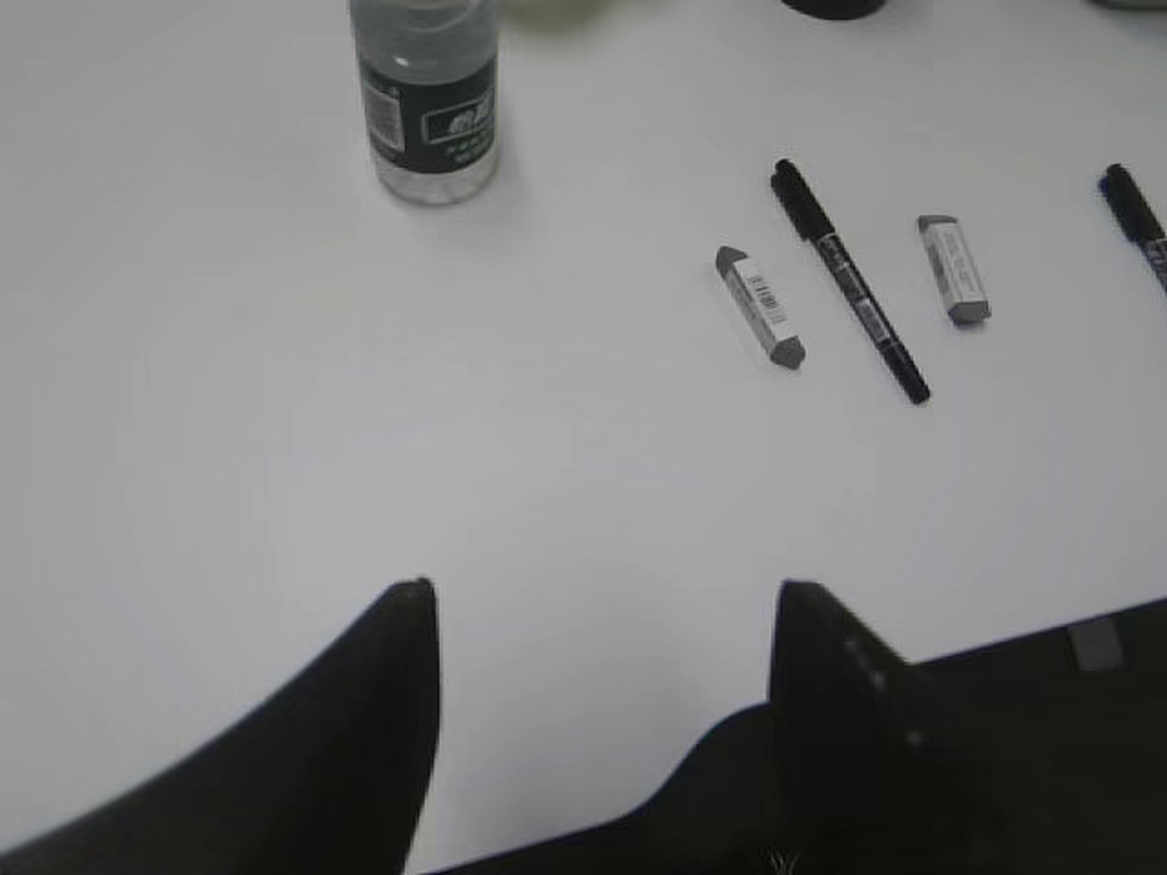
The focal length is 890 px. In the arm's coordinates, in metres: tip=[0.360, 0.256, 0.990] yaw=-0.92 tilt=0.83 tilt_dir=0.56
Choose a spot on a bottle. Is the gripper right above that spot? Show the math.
Bottle: pixel (425, 102)
Spot straight below the gripper: (531, 780)
Offset right in the picture ≈ -0.054 m
Offset up in the picture ≈ 0.249 m
Picture right, in the arm's axes = (cos(yaw), sin(yaw)) = (cos(-0.92), sin(-0.92)) = (0.606, -0.796)
Picture up, in the arm's axes = (-sin(yaw), cos(yaw)) = (0.796, 0.606)
Move = offset right × picture right + offset up × picture up = -0.054 × (0.606, -0.796) + 0.249 × (0.796, 0.606) = (0.165, 0.194) m
Goal = tip + move = (0.360, 0.256) + (0.165, 0.194) = (0.525, 0.450) m
Distance to move = √(0.165² + 0.194²) = 0.255 m
Lined up (within 0.02 m)? 0.255 ≥ 0.02, so no
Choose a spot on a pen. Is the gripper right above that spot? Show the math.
Pen: pixel (848, 279)
Spot straight below the gripper: (531, 780)
Offset right in the picture ≈ 0.140 m
Offset up in the picture ≈ 0.217 m
Picture right, in the arm's axes = (cos(yaw), sin(yaw)) = (cos(-0.92), sin(-0.92)) = (0.606, -0.796)
Picture up, in the arm's axes = (-sin(yaw), cos(yaw)) = (0.796, 0.606)
Move = offset right × picture right + offset up × picture up = 0.140 × (0.606, -0.796) + 0.217 × (0.796, 0.606) = (0.258, 0.020) m
Goal = tip + move = (0.360, 0.256) + (0.258, 0.020) = (0.618, 0.276) m
Distance to move = √(0.258² + 0.020²) = 0.259 m
Lined up (within 0.02 m)? 0.259 ≥ 0.02, so no
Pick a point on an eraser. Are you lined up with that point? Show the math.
Eraser: pixel (761, 307)
Spot straight below the gripper: (531, 780)
Offset right in the picture ≈ 0.095 m
Offset up in the picture ≈ 0.194 m
Picture right, in the arm's axes = (cos(yaw), sin(yaw)) = (cos(-0.92), sin(-0.92)) = (0.606, -0.796)
Picture up, in the arm's axes = (-sin(yaw), cos(yaw)) = (0.796, 0.606)
Move = offset right × picture right + offset up × picture up = 0.095 × (0.606, -0.796) + 0.194 × (0.796, 0.606) = (0.212, 0.042) m
Goal = tip + move = (0.360, 0.256) + (0.212, 0.042) = (0.572, 0.298) m
Distance to move = √(0.212² + 0.042²) = 0.216 m
Lined up (within 0.02 m)? 0.216 ≥ 0.02, so no
